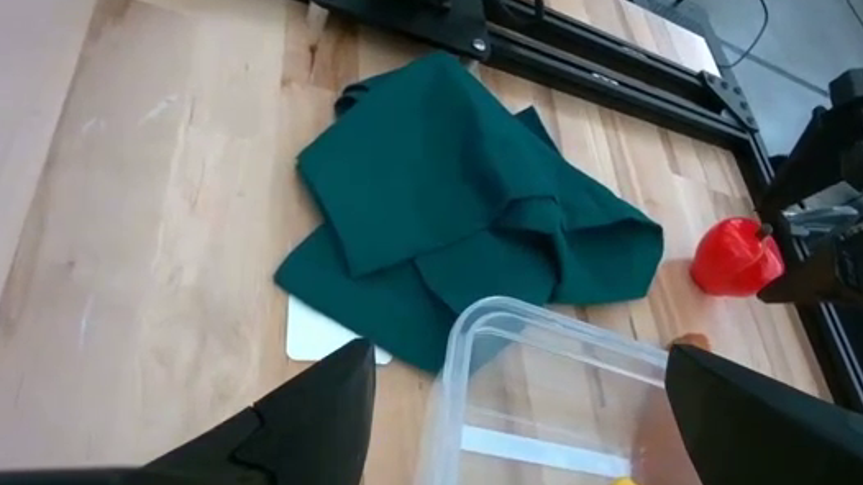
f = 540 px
[request] If the jaws kept going straight ahead, would they pass within 4 cm of the white card at pixel x=317, y=335? Answer yes or no.
[reply] no
[request] depth of the white card at pixel x=317, y=335
Report lengths in centimeters. Reply in plain English.
[reply] The white card at pixel x=317, y=335 appears at a camera distance of 24.7 cm.
